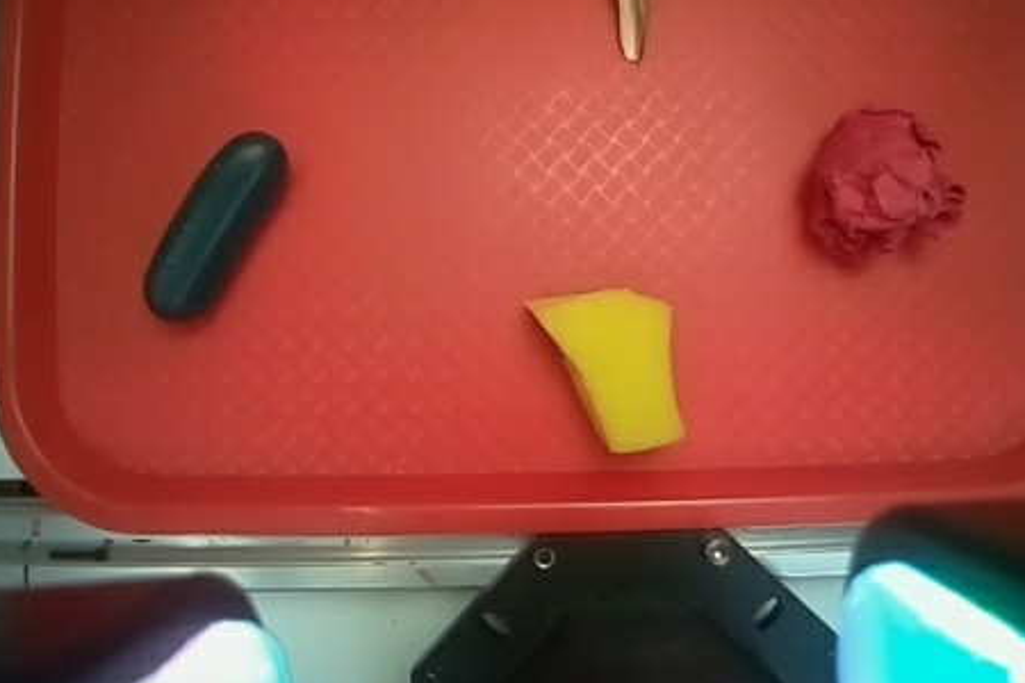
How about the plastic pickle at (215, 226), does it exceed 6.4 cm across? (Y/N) N
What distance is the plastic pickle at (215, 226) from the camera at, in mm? 260 mm
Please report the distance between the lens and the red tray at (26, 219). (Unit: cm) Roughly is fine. 27 cm
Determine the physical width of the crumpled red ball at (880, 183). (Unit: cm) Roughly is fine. 5 cm
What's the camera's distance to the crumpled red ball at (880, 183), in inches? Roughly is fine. 10 in
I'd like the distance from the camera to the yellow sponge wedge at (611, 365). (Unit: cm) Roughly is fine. 25 cm
